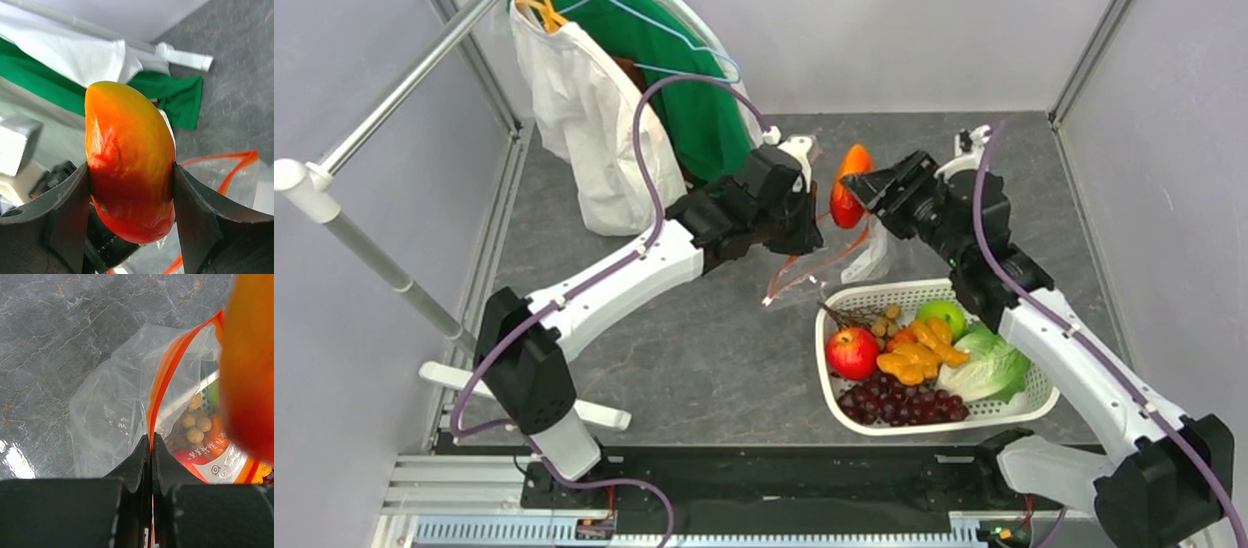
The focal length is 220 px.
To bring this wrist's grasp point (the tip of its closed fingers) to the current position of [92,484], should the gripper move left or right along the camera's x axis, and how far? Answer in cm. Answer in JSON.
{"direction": "left", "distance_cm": 1.7}

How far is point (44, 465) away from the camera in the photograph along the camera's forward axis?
31.4 centimetres

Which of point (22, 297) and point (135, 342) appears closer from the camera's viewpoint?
point (22, 297)

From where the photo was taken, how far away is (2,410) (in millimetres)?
293

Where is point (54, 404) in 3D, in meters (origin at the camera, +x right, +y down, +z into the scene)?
(-0.111, -0.008, 0.313)

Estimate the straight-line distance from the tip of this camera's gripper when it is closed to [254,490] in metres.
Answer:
0.117

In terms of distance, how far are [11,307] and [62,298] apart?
63 millimetres

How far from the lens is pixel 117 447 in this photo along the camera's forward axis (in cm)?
33.7

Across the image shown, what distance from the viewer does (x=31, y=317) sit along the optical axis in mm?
297

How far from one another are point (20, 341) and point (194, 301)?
0.905ft

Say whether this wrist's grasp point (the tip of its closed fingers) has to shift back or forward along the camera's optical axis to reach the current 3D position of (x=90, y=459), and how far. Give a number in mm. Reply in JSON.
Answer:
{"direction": "forward", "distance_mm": 184}

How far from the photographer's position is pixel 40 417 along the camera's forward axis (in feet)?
1.010

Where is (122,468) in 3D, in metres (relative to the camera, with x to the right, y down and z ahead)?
(-0.006, 0.023, 0.091)

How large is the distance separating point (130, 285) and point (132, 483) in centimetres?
33.5

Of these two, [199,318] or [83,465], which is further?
[199,318]

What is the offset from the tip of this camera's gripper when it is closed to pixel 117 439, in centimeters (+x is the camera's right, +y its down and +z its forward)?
(-3.8, 2.3, 18.7)

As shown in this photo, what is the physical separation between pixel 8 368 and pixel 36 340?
0.050 meters

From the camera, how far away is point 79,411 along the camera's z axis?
1.061 ft

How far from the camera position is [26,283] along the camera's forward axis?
0.959 ft

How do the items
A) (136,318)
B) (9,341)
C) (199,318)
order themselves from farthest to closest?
(199,318), (136,318), (9,341)

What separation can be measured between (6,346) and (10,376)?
0.037 m

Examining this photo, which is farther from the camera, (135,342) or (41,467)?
(135,342)

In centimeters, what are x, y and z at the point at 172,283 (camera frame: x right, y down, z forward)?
(5.8, -20.6, 35.7)

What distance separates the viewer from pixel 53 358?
30.8 centimetres

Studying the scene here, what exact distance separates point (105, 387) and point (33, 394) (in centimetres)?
9.6

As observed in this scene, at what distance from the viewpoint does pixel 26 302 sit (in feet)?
0.964

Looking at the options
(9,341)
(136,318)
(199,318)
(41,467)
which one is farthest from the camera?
(199,318)
